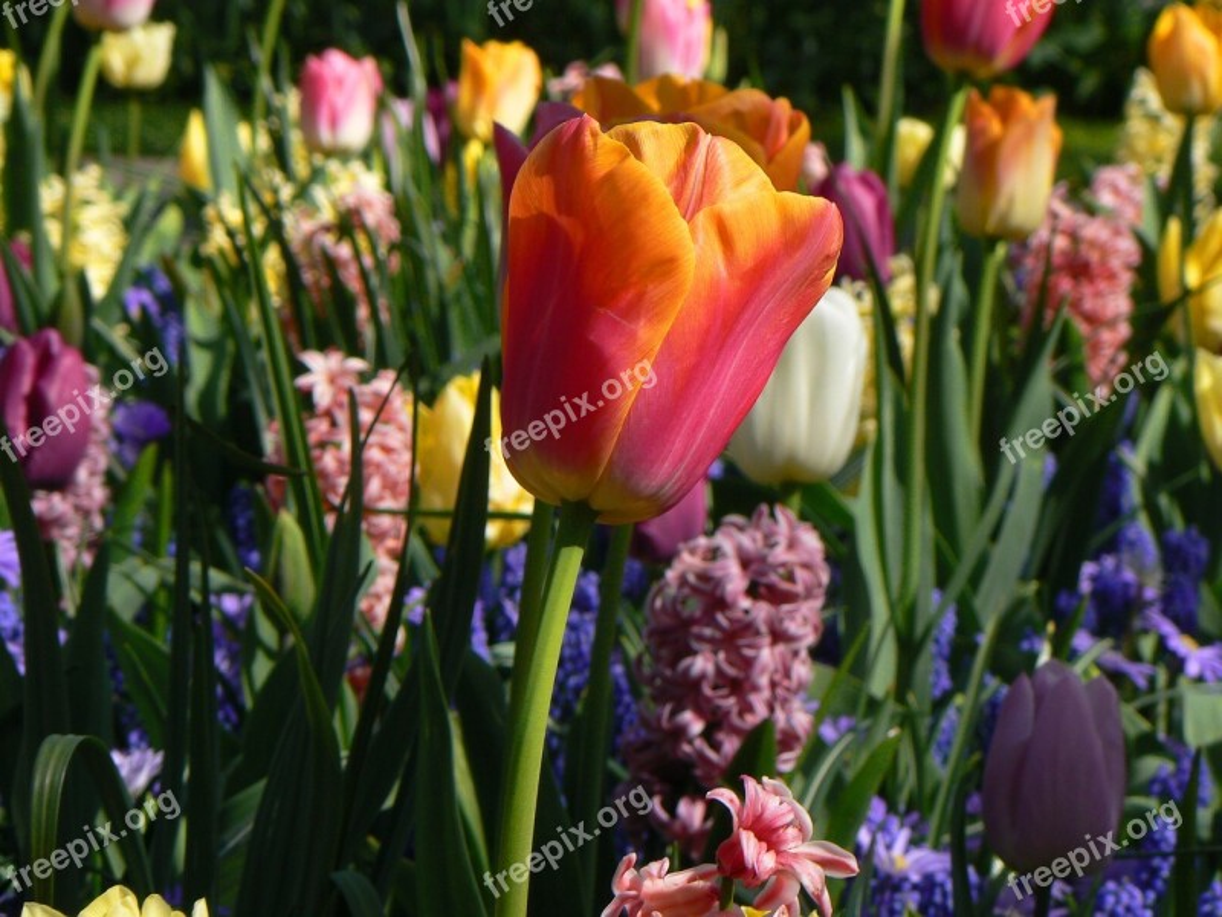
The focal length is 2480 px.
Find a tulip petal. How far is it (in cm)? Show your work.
Position in the image: (584, 300)
Edge pixels: (559, 502), (596, 123)
Size in the image = √((596 - 559)² + (502 - 123)²) = 381 px
Physical size ≈ 7.3 cm
Depth = focal length × physical size / size in the image = 2480 × 7.3 / 381 = 47.5 cm
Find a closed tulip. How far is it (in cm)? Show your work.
Position in the image: (645, 309)
Edge pixels: (575, 502), (709, 135)
Size in the image = √((709 - 575)² + (502 - 135)²) = 391 px
Physical size ≈ 7.6 cm
Depth = focal length × physical size / size in the image = 2480 × 7.6 / 391 = 48.2 cm
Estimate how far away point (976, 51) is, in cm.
89.0
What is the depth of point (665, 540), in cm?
76.3
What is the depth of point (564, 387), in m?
0.486
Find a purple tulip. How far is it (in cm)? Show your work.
Position in the image: (1053, 769)
Edge pixels: (1031, 871), (1073, 671)
Size in the image = √((1073 - 1031)² + (871 - 671)²) = 204 px
Physical size ≈ 5.1 cm
Depth = focal length × physical size / size in the image = 2480 × 5.1 / 204 = 62.0 cm
